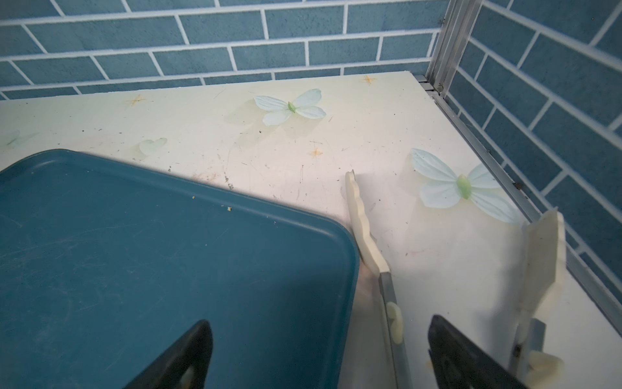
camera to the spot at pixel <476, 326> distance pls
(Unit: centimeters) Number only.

14.8

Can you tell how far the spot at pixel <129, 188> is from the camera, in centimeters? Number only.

21.8

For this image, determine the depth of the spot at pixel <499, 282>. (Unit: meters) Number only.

0.166

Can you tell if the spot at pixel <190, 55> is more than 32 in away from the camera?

no

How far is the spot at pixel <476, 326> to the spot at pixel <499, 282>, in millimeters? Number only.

41

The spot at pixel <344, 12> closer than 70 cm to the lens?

yes

